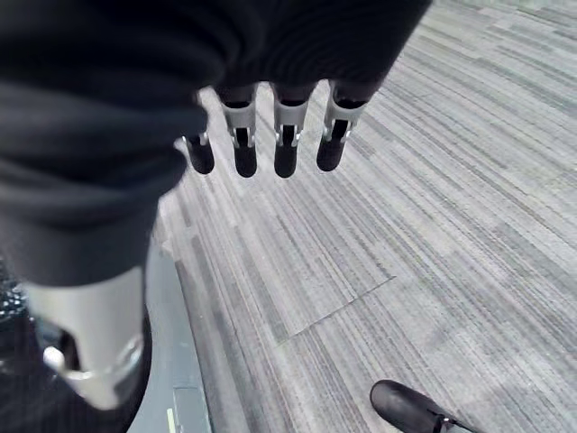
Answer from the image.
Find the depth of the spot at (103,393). 9.0 cm
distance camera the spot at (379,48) 7.0 cm
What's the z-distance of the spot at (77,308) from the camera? 6.9 cm
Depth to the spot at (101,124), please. 5.1 cm
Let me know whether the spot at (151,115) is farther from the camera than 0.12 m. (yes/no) no
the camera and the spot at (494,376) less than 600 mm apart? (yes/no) yes
